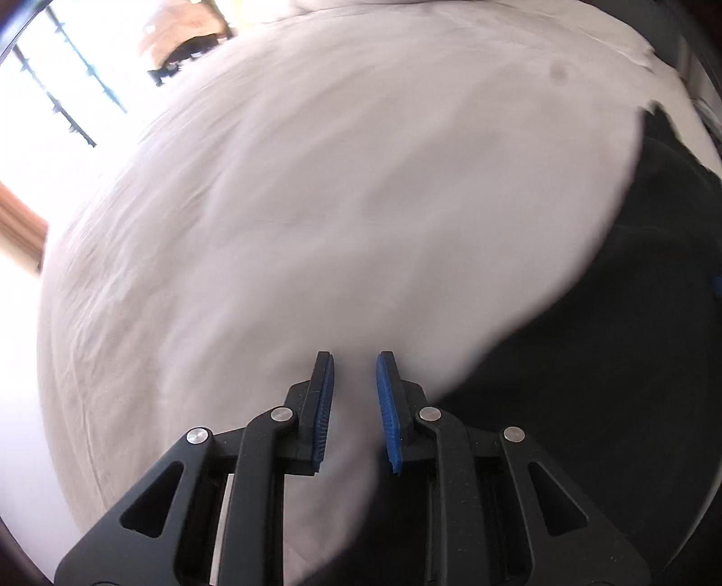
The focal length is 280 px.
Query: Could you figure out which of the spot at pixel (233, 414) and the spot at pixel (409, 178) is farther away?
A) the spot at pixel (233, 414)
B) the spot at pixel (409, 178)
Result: B
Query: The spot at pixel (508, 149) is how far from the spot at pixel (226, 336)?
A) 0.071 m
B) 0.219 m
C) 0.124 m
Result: B
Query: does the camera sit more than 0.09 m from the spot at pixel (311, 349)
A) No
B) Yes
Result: B
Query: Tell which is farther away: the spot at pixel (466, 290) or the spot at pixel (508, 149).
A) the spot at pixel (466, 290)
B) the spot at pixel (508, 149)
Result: B
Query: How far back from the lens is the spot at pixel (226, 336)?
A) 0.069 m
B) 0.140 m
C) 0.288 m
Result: B
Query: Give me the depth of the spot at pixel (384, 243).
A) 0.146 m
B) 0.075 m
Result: A
